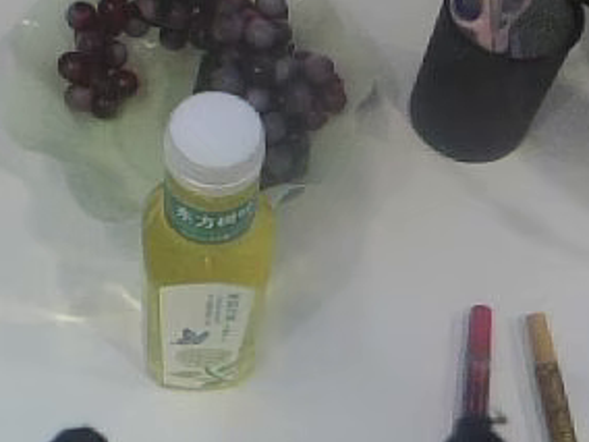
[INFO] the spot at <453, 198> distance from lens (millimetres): 647
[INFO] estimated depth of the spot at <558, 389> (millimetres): 574
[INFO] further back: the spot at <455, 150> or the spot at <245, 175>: spot at <455, 150>
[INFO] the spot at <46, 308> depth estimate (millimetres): 575
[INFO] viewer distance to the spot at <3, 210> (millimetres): 606
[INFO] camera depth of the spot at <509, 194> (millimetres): 653
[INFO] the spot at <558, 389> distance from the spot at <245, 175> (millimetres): 262
